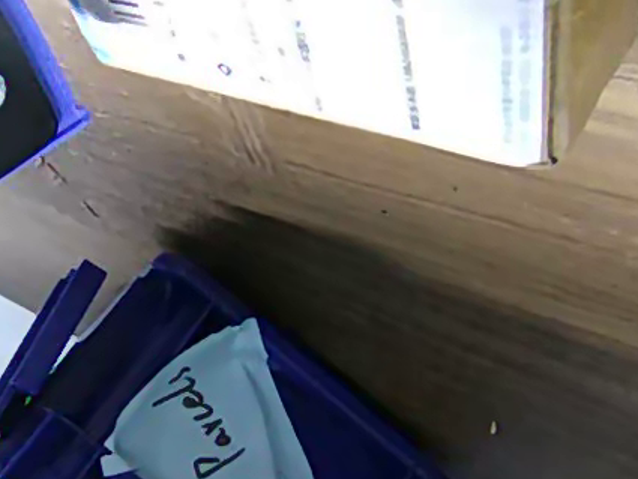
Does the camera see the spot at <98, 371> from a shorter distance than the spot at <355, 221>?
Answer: no
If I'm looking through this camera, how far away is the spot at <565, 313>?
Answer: 0.288 m
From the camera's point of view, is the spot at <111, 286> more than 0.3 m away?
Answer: yes
